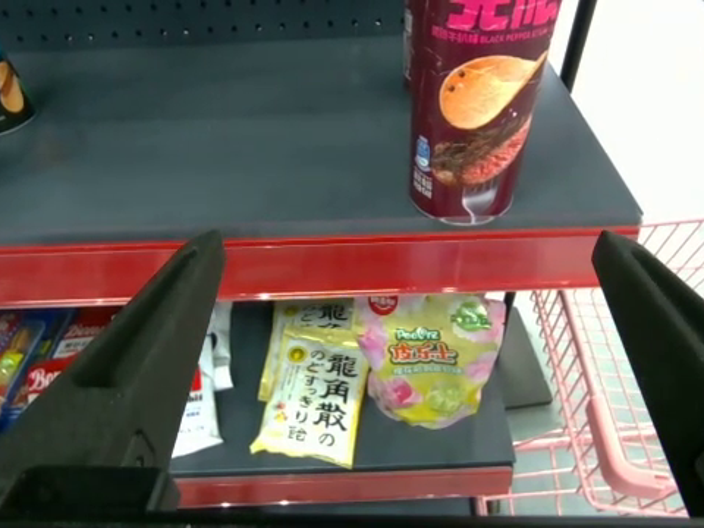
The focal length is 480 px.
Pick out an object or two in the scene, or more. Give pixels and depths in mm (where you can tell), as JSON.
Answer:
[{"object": "pink wire cart", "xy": [703, 225]}, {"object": "red shelf lip", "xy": [341, 264], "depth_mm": 296}]

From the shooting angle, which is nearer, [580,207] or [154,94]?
[580,207]

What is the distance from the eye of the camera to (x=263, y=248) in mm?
291

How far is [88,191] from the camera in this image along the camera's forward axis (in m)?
0.332

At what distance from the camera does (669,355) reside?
96mm

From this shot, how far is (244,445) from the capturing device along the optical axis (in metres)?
0.634

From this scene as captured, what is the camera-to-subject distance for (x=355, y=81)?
0.432m

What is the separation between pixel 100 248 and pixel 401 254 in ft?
0.598

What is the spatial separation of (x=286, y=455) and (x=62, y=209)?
0.422m

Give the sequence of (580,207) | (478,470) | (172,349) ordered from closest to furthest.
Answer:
(172,349), (580,207), (478,470)

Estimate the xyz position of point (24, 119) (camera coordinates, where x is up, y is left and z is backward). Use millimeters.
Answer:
(120, 271, -403)

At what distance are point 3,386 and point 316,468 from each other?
0.459 metres

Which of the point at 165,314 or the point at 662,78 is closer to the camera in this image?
the point at 165,314

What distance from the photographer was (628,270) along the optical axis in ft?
0.375

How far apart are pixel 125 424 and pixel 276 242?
215 mm

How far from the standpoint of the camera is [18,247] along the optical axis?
0.984ft

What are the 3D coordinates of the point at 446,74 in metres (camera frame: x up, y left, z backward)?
(0.090, -0.045, -0.225)

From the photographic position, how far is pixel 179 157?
1.170ft
